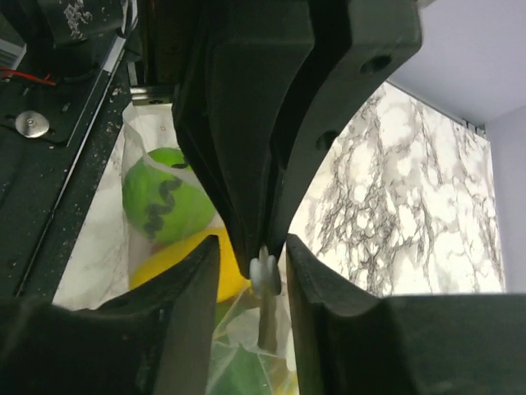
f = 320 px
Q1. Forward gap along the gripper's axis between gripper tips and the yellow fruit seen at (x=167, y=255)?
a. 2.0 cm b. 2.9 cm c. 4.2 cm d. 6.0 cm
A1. c.

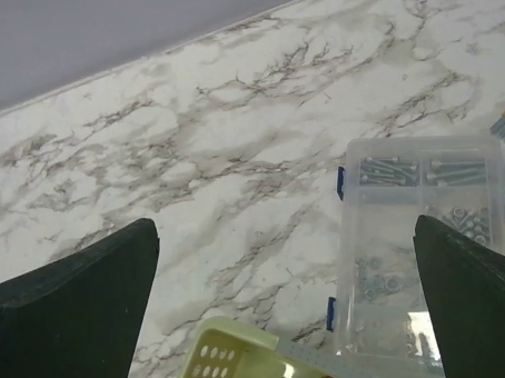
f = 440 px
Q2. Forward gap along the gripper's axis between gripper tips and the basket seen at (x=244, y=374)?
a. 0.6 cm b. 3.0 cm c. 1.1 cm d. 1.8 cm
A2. b.

